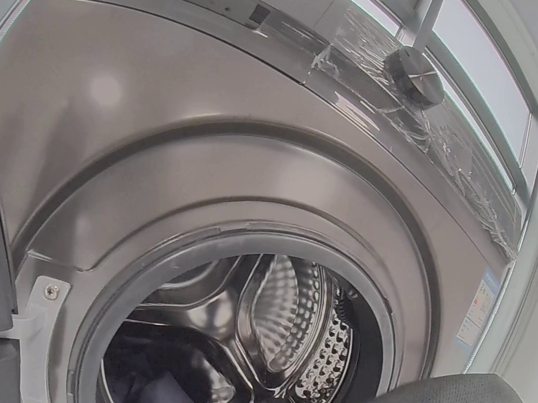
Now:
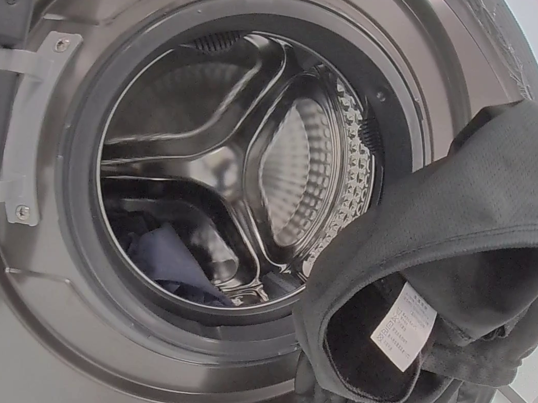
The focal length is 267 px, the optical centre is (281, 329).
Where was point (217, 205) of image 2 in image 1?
[212, 344]
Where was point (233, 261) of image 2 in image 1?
[229, 389]
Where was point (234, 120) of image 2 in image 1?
[227, 268]
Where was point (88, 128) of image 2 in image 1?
[91, 365]
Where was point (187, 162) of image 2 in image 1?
[184, 310]
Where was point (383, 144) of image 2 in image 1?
[358, 324]
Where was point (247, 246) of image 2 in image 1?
[242, 375]
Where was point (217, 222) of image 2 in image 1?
[214, 357]
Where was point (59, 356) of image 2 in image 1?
out of view
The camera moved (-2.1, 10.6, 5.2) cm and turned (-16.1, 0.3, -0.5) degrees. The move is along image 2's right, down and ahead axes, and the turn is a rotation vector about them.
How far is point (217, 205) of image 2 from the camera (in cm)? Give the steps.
In image 1: (212, 344)
Lens distortion: too large to triangulate
Estimated depth ~ 43.7 cm
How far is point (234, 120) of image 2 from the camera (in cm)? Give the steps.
In image 1: (227, 268)
Lens distortion: too large to triangulate
Estimated depth ~ 35.4 cm
